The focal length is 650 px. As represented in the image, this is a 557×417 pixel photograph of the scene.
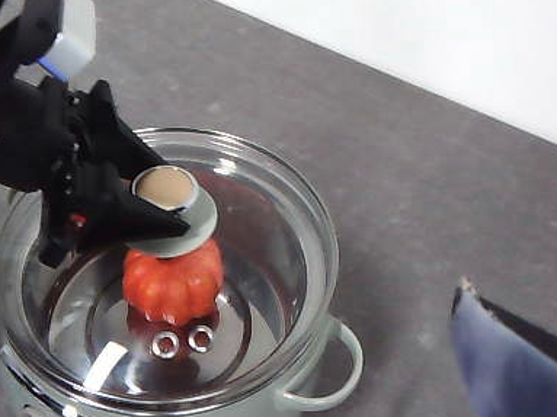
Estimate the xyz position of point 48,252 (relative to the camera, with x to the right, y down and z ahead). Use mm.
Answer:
(-147, 28, 411)

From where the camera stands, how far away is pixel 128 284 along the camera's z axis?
508 millimetres

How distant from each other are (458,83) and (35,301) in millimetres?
586

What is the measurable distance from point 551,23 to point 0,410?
26.16 inches

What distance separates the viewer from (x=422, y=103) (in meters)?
0.84

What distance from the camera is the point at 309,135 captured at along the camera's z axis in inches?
30.49

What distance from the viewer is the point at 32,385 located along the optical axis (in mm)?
413

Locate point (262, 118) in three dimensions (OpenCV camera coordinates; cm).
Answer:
(-1.9, -10.9, 79.0)

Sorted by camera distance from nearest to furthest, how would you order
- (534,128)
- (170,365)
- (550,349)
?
1. (550,349)
2. (170,365)
3. (534,128)

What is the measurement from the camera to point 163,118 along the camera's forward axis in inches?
30.39

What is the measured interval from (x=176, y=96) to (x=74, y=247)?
428 mm

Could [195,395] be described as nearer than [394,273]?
Yes

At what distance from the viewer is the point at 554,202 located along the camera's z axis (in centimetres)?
73.8

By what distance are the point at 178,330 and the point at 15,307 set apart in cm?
13.1

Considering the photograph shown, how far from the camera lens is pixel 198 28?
91.0cm

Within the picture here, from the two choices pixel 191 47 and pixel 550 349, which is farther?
pixel 191 47

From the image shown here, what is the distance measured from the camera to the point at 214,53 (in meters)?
0.87
